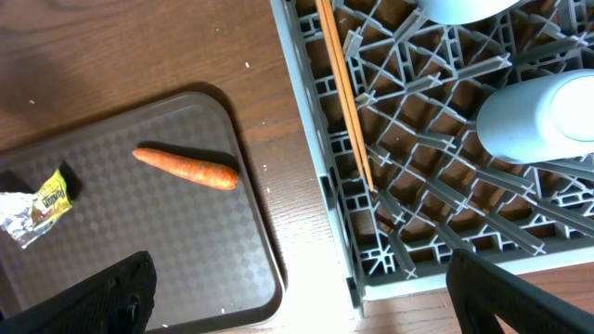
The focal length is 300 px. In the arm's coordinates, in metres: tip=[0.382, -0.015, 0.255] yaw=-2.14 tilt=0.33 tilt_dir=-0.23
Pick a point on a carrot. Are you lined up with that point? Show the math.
Carrot: pixel (211, 174)
Going straight down, the gripper lands at: (316, 183)
Error right in the picture ≈ -0.125 m
Error up in the picture ≈ -0.007 m (as if seen from straight overhead; perspective puts the point's pixel above the landing spot)
Picture right, in the arm's axes = (cos(yaw), sin(yaw)) = (cos(-2.14), sin(-2.14)) = (-0.539, -0.842)
Picture up, in the arm's axes = (-sin(yaw), cos(yaw)) = (0.842, -0.539)
Move = error right × picture right + error up × picture up = -0.125 × (-0.539, -0.842) + (-0.007) × (0.842, -0.539) = (0.061, 0.109) m
Goal = tip + move = (0.382, -0.015) + (0.061, 0.109) = (0.443, 0.094) m
Length of the move = √(0.061² + 0.109²) = 0.125 m
Lined up (within 0.02 m)? 0.125 ≥ 0.02, so no
